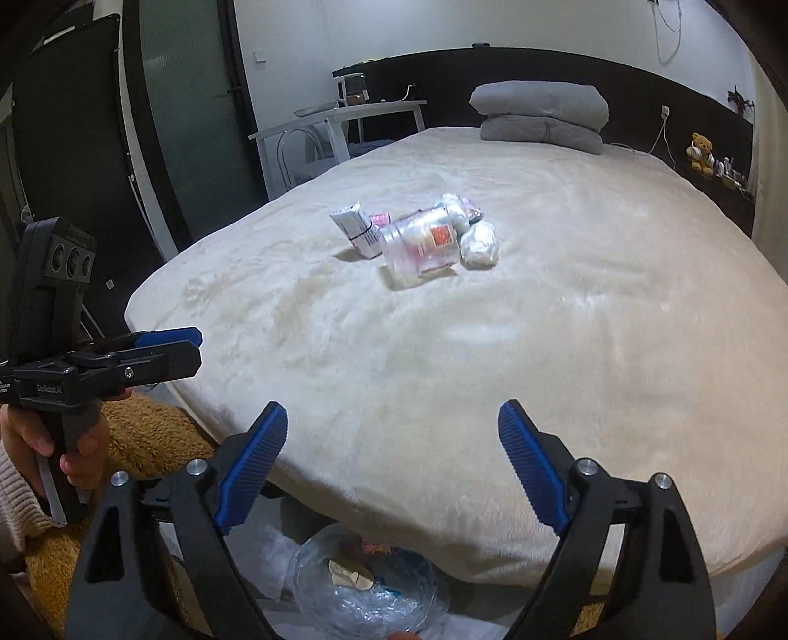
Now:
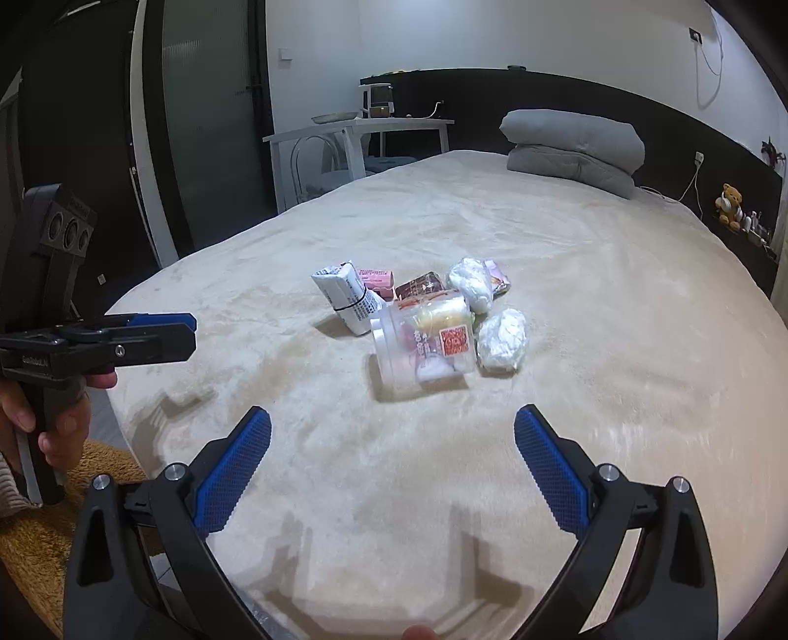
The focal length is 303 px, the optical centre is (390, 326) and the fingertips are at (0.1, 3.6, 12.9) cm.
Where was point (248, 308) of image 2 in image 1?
[276, 255]
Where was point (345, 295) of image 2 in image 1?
[357, 224]
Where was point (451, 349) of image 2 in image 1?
[439, 240]
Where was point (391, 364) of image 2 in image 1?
[398, 263]
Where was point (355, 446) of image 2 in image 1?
[379, 317]
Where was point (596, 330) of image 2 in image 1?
[557, 237]
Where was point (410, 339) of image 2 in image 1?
[411, 241]
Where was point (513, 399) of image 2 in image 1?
[493, 278]
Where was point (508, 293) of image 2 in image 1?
[481, 220]
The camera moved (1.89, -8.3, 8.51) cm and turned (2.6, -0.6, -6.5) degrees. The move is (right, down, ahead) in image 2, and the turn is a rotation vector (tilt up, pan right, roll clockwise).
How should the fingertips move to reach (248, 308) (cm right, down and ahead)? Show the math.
In image 1: (276, 255)
Lens distortion: too large to triangulate
Depth by eye ≈ 33.2 cm
Right of the camera ≈ -16.7 cm
Down from the camera ≈ -2.1 cm
Offset = (right, down, depth) - fingertips = (-16.7, -2.1, 33.2) - (0.1, 3.6, 12.9) = (-16.8, -5.7, 20.3) cm
If I closed now, would that point be between the fingertips? no
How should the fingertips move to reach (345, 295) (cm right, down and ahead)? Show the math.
In image 1: (357, 224)
Lens distortion: too large to triangulate
Depth by eye ≈ 27.5 cm
Right of the camera = (x - centre x) · depth / focal length = (345 - 390) · 27.5 / 303 = -4.1 cm
Down from the camera = (y - centre y) · depth / focal length = (295 - 326) · 27.5 / 303 = -2.8 cm
Offset = (right, down, depth) - fingertips = (-4.1, -2.8, 27.5) - (0.1, 3.6, 12.9) = (-4.2, -6.4, 14.6) cm
If I closed now, would that point be between the fingertips? no
